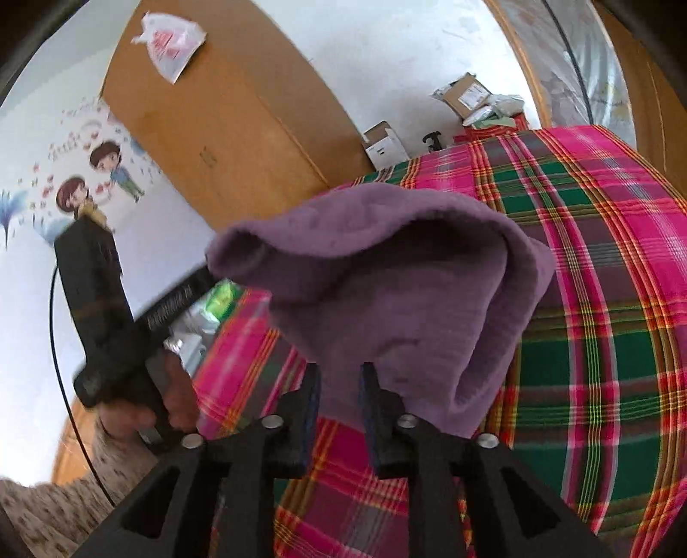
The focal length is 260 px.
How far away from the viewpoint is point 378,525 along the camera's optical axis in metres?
0.125

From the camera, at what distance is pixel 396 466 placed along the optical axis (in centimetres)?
6.6

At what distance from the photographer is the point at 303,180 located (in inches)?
37.87

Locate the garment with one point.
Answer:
(387, 275)

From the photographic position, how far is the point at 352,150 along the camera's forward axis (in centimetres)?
114.8

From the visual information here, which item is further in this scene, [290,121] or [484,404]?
[290,121]

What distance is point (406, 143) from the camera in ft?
3.928

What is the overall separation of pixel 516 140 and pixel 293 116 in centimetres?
83.3

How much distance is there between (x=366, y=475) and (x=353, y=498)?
20 millimetres

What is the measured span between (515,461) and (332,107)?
4.697 ft

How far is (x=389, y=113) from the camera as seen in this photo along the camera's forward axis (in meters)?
1.089

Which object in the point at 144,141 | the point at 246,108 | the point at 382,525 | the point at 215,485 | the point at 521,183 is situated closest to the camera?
the point at 215,485

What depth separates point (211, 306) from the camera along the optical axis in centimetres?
80.7

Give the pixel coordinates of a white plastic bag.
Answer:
(172, 43)

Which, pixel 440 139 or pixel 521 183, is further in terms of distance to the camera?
pixel 440 139

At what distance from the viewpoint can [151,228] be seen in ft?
3.620

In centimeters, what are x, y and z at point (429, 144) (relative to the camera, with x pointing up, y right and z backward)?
(80.2, 45.1, -111.6)

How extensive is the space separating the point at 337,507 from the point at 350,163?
1.251m

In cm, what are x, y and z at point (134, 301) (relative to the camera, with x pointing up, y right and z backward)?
(0.4, -103.4, -102.4)
